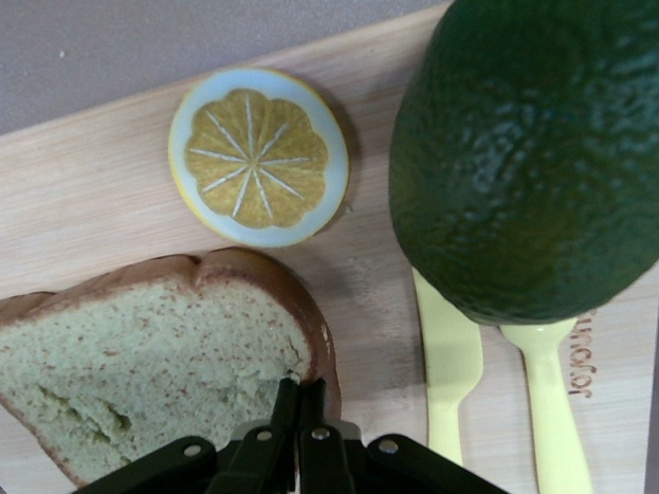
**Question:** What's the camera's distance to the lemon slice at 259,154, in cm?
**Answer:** approx. 13.2 centimeters

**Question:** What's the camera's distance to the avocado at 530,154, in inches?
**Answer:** approx. 2.7 inches

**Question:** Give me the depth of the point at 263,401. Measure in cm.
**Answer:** approx. 15.5 centimeters

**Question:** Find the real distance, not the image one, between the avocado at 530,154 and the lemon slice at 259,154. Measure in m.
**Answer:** approx. 0.086 meters

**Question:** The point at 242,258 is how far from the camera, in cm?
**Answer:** approx. 14.4 centimeters

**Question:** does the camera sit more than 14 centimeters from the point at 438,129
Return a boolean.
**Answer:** false

